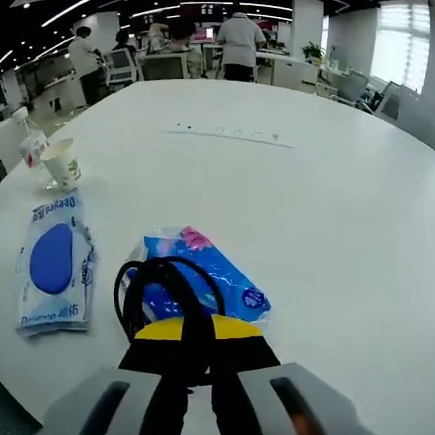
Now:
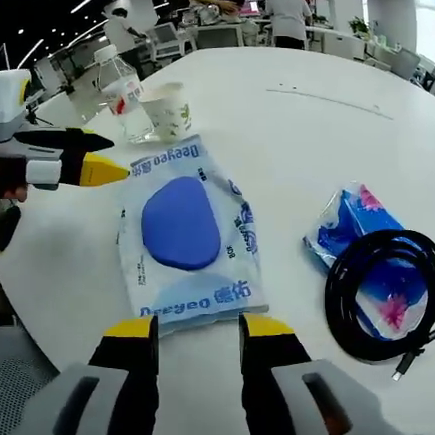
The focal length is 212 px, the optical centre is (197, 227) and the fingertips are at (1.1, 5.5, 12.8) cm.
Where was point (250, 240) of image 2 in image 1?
[87, 275]
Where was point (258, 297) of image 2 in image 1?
[81, 315]
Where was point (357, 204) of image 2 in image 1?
[176, 246]
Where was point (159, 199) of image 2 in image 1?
[43, 241]
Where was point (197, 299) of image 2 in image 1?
[50, 313]
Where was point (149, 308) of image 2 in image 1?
[26, 317]
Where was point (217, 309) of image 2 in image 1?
[55, 320]
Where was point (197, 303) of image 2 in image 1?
[49, 316]
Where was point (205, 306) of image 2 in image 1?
[52, 318]
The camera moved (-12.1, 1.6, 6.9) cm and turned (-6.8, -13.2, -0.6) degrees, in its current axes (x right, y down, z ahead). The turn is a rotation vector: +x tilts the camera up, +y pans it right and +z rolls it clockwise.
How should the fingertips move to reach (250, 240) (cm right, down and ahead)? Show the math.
Match in image 1: (87, 275)
Lens distortion: too large to triangulate
Depth by eye ≈ 17.9 cm
Right of the camera = (x − centre x) × depth ÷ focal length = (250 − 197) × 17.9 ÷ 212 = 4.5 cm
Down from the camera = (y − centre y) × depth ÷ focal length = (240 − 227) × 17.9 ÷ 212 = 1.1 cm
From the fingertips = (right, down, depth) − fingertips = (4.5, 1.1, 17.9) − (1.1, 5.5, 12.8) = (3.4, -4.4, 5.1) cm
If I closed now, would that point be between the fingertips? no
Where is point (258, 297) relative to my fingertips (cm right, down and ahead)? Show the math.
Match in image 1: (81, 315)
Lens distortion: too large to triangulate
Depth by eye ≈ 14.7 cm
Right of the camera ≈ 4.6 cm
Down from the camera ≈ 5.2 cm
From the fingertips = (right, down, depth) − fingertips = (4.6, 5.2, 14.7) − (1.1, 5.5, 12.8) = (3.5, -0.3, 1.9) cm
If I closed now, would that point be between the fingertips? no
